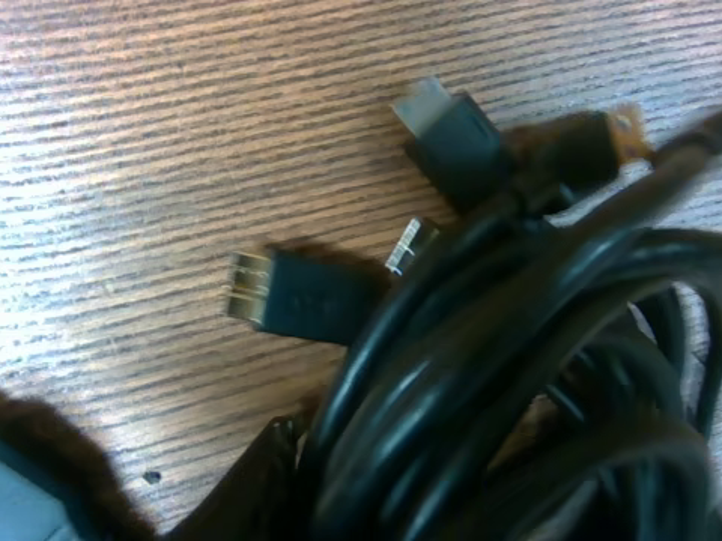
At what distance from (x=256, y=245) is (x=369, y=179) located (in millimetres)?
26

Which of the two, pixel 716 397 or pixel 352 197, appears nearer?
pixel 352 197

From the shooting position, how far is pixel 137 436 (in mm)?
96

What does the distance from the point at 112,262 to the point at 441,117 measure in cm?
6.8

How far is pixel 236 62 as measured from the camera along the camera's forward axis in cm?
8.9

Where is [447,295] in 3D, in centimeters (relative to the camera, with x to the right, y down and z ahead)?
(1.5, 0.4, 8.4)

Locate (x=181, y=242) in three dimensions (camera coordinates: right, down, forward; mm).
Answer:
(-34, -5, 92)

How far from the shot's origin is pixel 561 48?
0.10 metres

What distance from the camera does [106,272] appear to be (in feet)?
0.29

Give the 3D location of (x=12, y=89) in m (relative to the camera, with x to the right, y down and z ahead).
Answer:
(-0.060, -0.031, 0.081)

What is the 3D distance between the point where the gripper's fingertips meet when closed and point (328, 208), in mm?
47

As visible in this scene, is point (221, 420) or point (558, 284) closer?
point (558, 284)

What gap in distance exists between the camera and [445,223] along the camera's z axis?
104mm

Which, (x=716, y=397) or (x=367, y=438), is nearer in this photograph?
(x=367, y=438)

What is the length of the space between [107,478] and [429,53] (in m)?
0.11

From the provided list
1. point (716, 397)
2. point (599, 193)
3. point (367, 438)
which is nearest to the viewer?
point (367, 438)

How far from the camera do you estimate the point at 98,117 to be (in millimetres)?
85

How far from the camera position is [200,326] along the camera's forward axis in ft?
0.31

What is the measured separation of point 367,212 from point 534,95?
44 millimetres

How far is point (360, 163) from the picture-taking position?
9.8 cm

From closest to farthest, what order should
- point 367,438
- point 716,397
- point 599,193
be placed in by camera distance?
point 367,438 → point 599,193 → point 716,397

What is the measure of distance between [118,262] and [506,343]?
0.07m

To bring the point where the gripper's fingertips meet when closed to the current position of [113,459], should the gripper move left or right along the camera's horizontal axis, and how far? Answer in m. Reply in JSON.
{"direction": "left", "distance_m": 0.045}

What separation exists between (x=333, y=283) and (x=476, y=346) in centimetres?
3.2

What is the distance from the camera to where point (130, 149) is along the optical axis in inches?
3.44

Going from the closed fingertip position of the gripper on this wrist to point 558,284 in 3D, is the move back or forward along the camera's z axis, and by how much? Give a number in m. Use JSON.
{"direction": "back", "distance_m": 0.020}

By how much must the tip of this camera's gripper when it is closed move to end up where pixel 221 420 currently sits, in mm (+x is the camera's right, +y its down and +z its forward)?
(-24, -3, 5)
